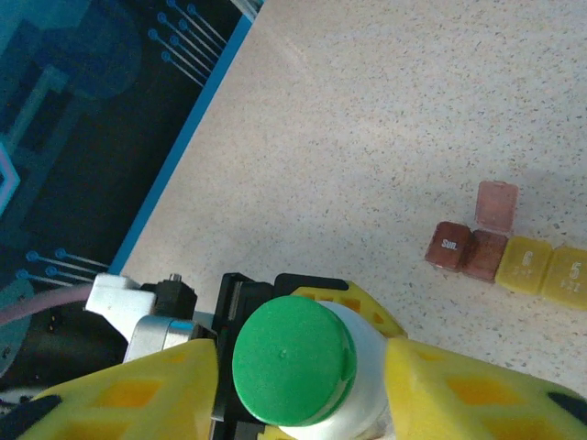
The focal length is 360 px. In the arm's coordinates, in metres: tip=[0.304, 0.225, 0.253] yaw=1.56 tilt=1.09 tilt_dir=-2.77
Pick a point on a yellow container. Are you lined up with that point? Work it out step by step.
Yellow container: at (543, 269)
Going straight down, the gripper lands at: (300, 356)
Gap right in the image ≈ 0.059 m
Gap up in the image ≈ 0.079 m
Image right, in the arm's axes = (cos(yaw), sin(yaw)) = (cos(1.56), sin(1.56)) = (0.011, 1.000)
Image up, in the arm's axes = (-sin(yaw), cos(yaw)) = (-1.000, 0.011)
Move = gap right × image right + gap up × image up = 0.059 × (0.011, 1.000) + 0.079 × (-1.000, 0.011) = (-0.078, 0.060) m
Target = tip + move = (0.304, 0.225) + (-0.078, 0.060) = (0.226, 0.285) m
Distance to move = √((-0.078)² + 0.060²) = 0.098 m
Lined up (within 0.02 m)? 0.098 ≥ 0.02, so no
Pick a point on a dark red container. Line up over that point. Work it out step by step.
Dark red container: at (466, 250)
Going straight down, the gripper lands at: (300, 356)
Gap right in the image ≈ 0.013 m
Gap up in the image ≈ 0.107 m
Image right, in the arm's axes = (cos(yaw), sin(yaw)) = (cos(1.56), sin(1.56)) = (0.011, 1.000)
Image up, in the arm's axes = (-sin(yaw), cos(yaw)) = (-1.000, 0.011)
Move = gap right × image right + gap up × image up = 0.013 × (0.011, 1.000) + 0.107 × (-1.000, 0.011) = (-0.107, 0.014) m
Target = tip + move = (0.304, 0.225) + (-0.107, 0.014) = (0.197, 0.239) m
Distance to move = √((-0.107)² + 0.014²) = 0.108 m
Lined up already (within 0.02 m)? 0.108 ≥ 0.02, so no
